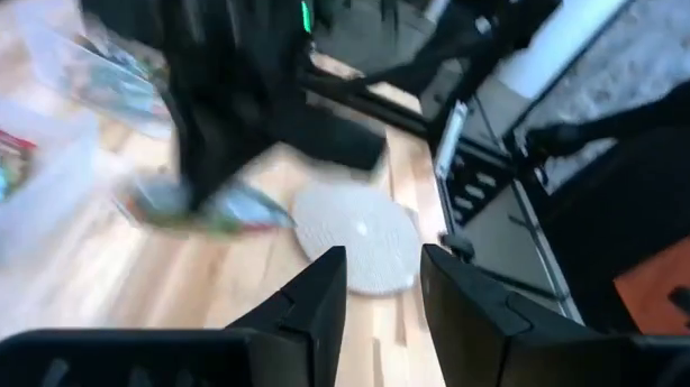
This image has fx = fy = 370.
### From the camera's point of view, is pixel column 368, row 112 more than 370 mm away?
yes

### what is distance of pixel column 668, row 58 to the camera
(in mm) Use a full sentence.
Measured from the camera, pixel column 668, row 58 is 2089 mm away.

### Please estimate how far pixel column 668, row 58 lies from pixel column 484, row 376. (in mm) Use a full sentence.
From pixel column 668, row 58 to pixel column 484, row 376 it is 2881 mm.

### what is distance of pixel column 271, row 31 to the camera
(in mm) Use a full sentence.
Pixel column 271, row 31 has a depth from the camera of 179 mm.

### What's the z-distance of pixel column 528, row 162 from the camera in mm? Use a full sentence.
Pixel column 528, row 162 is at a depth of 820 mm.

